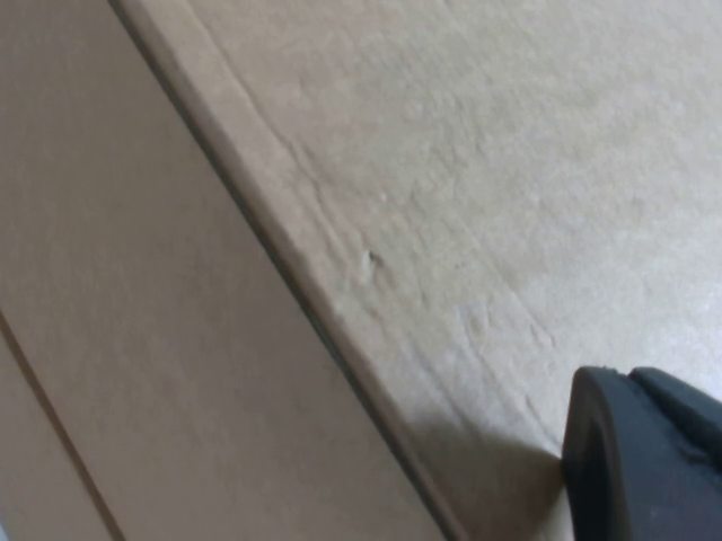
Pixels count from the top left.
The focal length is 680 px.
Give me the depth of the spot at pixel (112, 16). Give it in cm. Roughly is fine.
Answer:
I'd estimate 13 centimeters.
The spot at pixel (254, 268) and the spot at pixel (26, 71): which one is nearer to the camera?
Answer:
It's the spot at pixel (254, 268).
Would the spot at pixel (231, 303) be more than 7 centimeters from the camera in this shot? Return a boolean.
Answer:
true
